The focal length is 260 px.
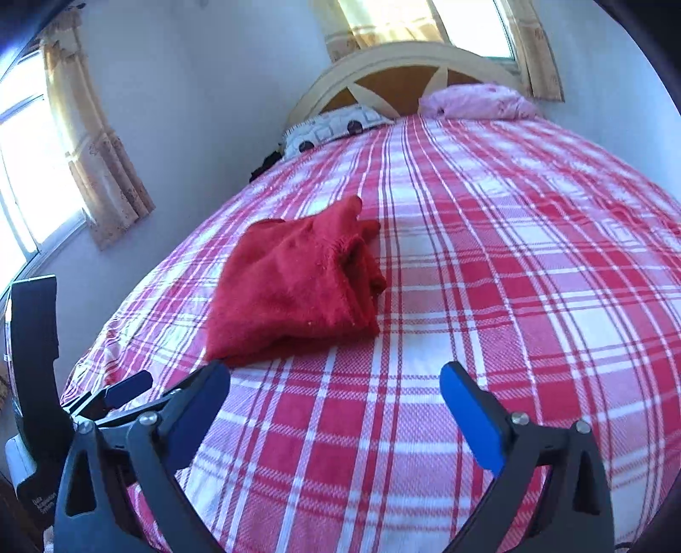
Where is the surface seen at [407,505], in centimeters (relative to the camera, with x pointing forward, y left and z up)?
(9.7, -4.0, -11.5)

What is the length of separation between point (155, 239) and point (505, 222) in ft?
5.631

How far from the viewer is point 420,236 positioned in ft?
0.936

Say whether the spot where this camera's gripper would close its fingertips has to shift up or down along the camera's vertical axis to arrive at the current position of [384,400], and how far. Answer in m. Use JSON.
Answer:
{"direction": "down", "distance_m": 0.035}

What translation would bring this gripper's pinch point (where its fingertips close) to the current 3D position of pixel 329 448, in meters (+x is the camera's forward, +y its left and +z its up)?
(0.008, 0.003, -0.061)

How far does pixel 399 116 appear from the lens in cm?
139.2

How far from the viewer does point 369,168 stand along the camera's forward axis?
0.587 meters

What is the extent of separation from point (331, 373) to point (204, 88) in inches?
96.05

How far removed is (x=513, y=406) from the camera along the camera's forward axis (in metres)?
0.116

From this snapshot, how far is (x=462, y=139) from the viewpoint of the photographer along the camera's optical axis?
619mm

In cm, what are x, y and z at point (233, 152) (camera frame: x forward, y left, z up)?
(188.3, 84.4, 115.9)

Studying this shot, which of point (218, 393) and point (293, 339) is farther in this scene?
point (293, 339)

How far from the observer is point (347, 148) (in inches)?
35.53

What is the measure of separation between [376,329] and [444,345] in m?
0.056

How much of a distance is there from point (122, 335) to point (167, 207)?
4.660ft

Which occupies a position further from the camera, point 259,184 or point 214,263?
point 259,184

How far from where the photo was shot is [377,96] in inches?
52.69

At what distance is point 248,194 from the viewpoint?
777 millimetres

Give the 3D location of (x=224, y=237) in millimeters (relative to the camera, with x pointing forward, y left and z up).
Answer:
(509, 228, 108)

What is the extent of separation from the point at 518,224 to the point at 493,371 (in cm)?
20.7

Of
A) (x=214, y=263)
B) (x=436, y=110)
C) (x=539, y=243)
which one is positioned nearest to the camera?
(x=539, y=243)

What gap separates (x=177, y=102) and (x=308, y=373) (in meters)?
2.172

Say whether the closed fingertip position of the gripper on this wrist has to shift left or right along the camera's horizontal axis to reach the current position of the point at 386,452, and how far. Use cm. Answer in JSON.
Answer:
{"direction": "right", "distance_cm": 3.0}

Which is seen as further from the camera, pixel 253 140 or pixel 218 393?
pixel 253 140

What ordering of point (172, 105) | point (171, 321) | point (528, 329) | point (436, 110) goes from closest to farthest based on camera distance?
point (528, 329)
point (171, 321)
point (436, 110)
point (172, 105)

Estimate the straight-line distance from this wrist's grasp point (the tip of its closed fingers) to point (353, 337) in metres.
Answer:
0.075

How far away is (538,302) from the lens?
0.532 ft
